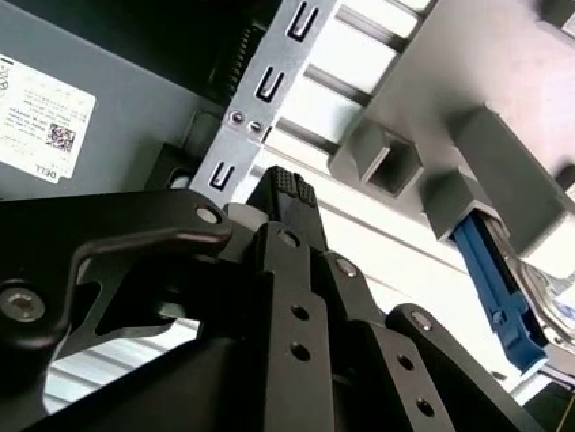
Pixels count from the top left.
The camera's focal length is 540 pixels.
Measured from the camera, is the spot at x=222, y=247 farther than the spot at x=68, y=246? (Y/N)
Y
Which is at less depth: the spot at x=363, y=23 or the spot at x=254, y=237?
The spot at x=254, y=237
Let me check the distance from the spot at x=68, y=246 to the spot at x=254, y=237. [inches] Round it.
2 inches
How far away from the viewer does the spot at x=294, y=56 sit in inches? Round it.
7 inches
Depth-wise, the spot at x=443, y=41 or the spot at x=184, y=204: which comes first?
The spot at x=184, y=204
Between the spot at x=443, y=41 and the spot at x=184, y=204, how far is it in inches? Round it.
11 inches
